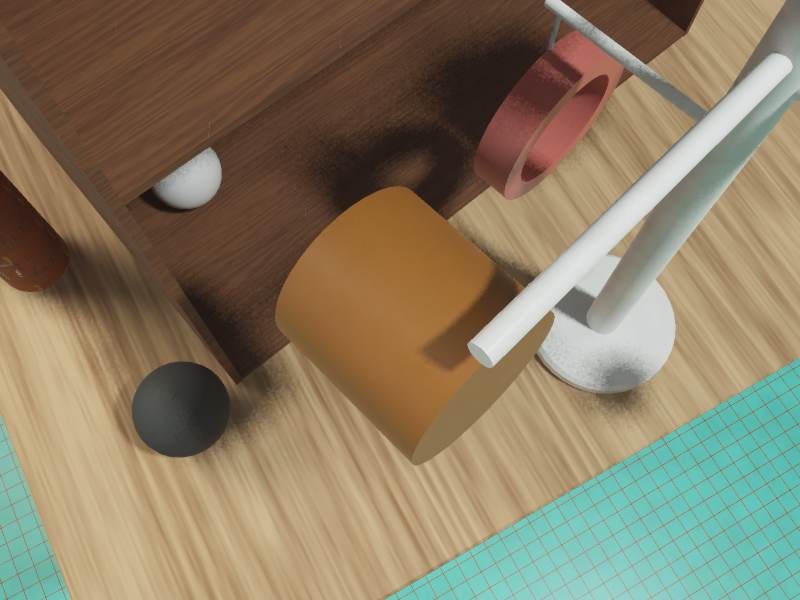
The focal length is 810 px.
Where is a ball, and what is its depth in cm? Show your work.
Location: (181, 409)
Edges: (146, 444), (215, 374)
Size in the image = sqrt((215 - 146)**2 + (444 - 374)**2) = 98 px
Actual size ~ 6.4 cm
Depth = focal length * actual size / size in the image = 810 * 6.4 / 98 = 52.9 cm
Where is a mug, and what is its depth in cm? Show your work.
Location: (403, 320)
Edges: (337, 388), (477, 247)
Size in the image = sqrt((477 - 337)**2 + (388 - 247)**2) = 199 px
Actual size ~ 7.7 cm
Depth = focal length * actual size / size in the image = 810 * 7.7 / 199 = 31.3 cm
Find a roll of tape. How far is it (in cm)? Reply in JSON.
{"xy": [539, 110], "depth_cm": 42.8}
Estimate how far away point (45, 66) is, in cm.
36.5
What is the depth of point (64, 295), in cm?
63.5
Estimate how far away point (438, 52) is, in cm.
71.0
